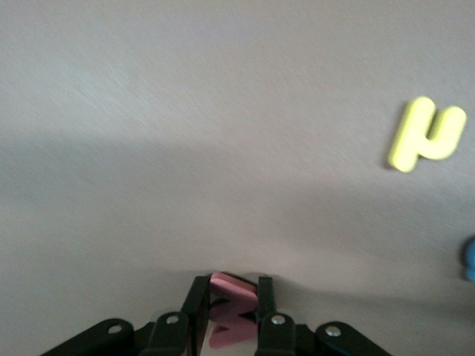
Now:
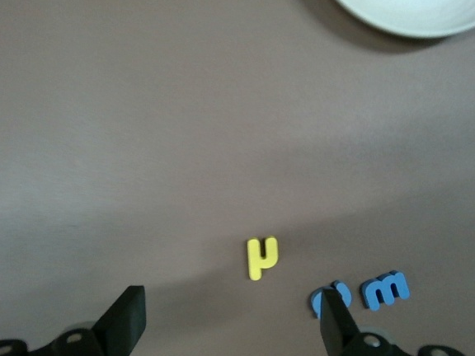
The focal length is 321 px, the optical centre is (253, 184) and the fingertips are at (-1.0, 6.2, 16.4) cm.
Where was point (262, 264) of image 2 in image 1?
[423, 147]
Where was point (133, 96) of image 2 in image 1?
out of view
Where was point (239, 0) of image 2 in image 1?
out of view
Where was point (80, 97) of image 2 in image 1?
out of view
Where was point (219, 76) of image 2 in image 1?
out of view
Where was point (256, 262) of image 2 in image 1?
[415, 141]
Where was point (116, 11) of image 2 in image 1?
out of view
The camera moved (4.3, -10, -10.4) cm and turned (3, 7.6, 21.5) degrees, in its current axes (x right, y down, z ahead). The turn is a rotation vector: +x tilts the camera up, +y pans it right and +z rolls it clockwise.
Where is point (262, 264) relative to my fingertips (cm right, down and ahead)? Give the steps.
In image 1: (423, 147)
Lens distortion: small
With the camera's turn undone = (423, 147) rotated by (-3, -7.6, -21.5) degrees = (351, 117)
Disparity in y = 117 − 264 = -147 px
Pixels from centre = 117 − 184 = -67 px
Depth = (focal length × move down − pixels from centre × move ahead) ÷ disparity = (321 × (-10) − (-67) × (-10.4)) ÷ (-147) = (-3210 − 696.8) ÷ (-147) = -3906.8 ÷ (-147) = 26.6 cm
Right of the camera = (x − centre x) × depth ÷ focal length = (262 − 253) × 26.6 ÷ 321 = 0.7 cm
Down from the camera = (y − centre y) × depth ÷ focal length = (264 − 184) × 26.6 ÷ 321 = 6.6 cm
Offset = (right, down, depth) − fingertips = (0.7, 6.6, 26.6) − (-1.0, 6.2, 16.4) = (1.7, 0.4, 10.2) cm
Between the fingers? no
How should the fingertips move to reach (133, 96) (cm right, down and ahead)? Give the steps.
In image 1: out of view, so can't triangulate
Estimated depth ≈ 25.2 cm
Right of the camera = (x − centre x) × depth ÷ focal length = (133 − 253) × 25.2 ÷ 321 = -9.4 cm
Down from the camera = (y − centre y) × depth ÷ focal length = (96 − 184) × 25.2 ÷ 321 = -6.9 cm
Offset = (right, down, depth) − fingertips = (-9.4, -6.9, 25.2) − (-1.0, 6.2, 16.4) = (-8.4, -13.1, 8.8) cm
Between the fingers? no
